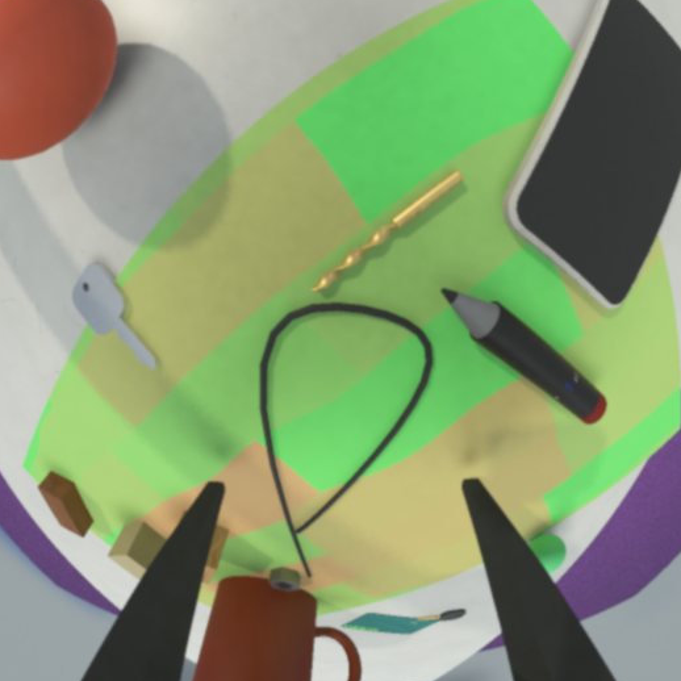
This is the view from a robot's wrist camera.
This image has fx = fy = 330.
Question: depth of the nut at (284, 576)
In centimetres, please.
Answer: Roughly 17.8 cm

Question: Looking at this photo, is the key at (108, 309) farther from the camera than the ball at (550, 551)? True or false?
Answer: False

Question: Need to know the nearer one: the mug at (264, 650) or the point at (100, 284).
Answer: The point at (100, 284)

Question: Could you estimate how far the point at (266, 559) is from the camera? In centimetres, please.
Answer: Roughly 18.2 cm

